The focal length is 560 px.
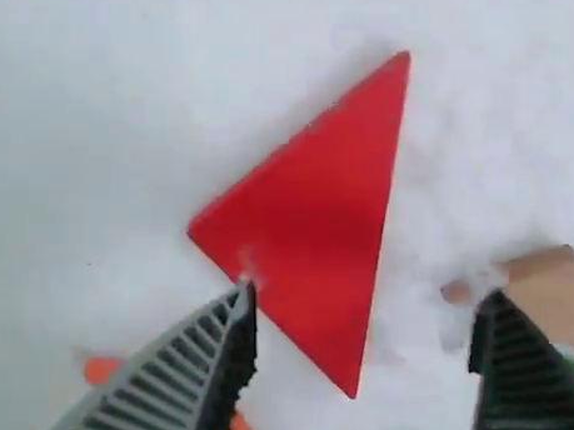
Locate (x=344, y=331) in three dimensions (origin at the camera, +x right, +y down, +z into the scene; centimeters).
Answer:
(1.6, 3.3, 16.0)

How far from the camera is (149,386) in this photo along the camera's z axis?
0.093 m

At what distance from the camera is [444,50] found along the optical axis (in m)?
0.129

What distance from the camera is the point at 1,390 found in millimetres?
171

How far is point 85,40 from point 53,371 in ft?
0.321

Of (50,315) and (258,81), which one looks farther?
(50,315)

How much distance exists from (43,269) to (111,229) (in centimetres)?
2.3

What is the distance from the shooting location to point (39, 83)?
131mm

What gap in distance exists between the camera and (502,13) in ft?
0.413

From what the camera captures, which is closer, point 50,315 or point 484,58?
point 484,58

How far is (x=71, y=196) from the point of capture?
0.472 feet

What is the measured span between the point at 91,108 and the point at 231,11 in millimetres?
40

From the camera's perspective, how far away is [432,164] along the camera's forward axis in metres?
0.142

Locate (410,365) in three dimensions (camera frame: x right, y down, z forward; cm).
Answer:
(3.7, 4.5, 16.8)

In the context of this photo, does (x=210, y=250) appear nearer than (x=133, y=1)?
No

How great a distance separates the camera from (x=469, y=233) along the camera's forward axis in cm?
15.1

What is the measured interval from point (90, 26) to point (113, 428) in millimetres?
87
